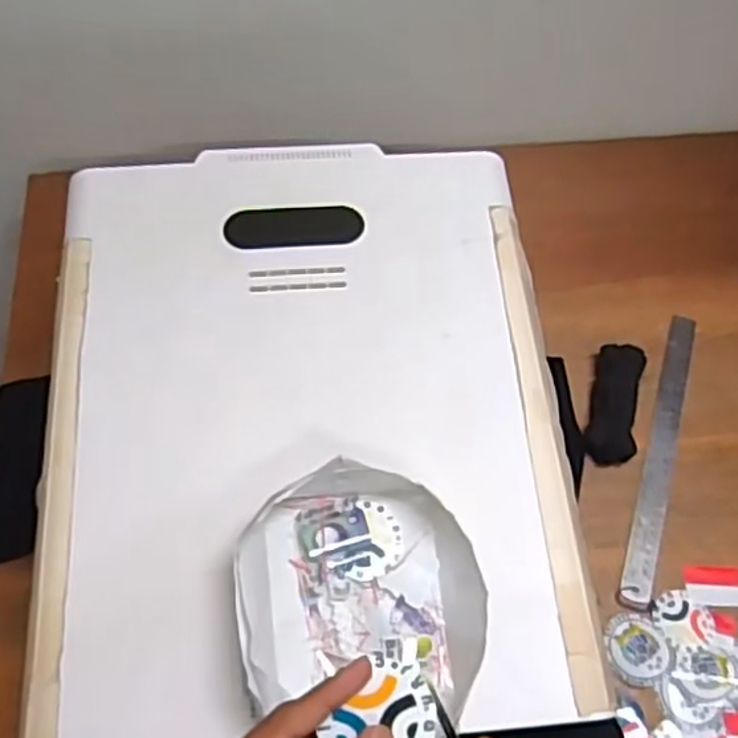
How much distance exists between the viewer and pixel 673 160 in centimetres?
99.0

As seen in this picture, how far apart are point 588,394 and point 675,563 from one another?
0.187m

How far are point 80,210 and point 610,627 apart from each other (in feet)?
2.011

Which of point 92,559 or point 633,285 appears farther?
point 633,285

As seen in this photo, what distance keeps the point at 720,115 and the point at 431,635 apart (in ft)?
3.168

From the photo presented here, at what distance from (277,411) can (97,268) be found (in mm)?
207

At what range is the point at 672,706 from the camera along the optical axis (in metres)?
0.706

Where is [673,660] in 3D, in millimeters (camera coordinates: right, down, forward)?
(271, 259, 716)

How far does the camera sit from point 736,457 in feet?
2.733

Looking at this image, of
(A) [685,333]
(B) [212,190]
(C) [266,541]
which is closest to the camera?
(C) [266,541]

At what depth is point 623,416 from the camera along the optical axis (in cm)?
80.6

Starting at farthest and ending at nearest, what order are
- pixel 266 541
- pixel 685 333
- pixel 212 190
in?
1. pixel 685 333
2. pixel 212 190
3. pixel 266 541

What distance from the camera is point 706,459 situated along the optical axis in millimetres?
832

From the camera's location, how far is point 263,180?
0.758m

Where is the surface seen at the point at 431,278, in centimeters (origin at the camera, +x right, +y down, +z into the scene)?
(5.3, -7.7, 69.7)

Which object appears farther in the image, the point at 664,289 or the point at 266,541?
the point at 664,289

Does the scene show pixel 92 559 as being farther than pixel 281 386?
No

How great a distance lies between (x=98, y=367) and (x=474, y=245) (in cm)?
33.5

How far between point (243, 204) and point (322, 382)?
19.5 cm

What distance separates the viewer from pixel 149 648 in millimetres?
569

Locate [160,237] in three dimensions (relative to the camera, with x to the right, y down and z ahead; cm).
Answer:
(-18.4, -11.6, 72.2)

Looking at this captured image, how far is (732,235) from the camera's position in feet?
3.160

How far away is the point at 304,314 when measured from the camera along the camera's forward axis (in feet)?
2.262
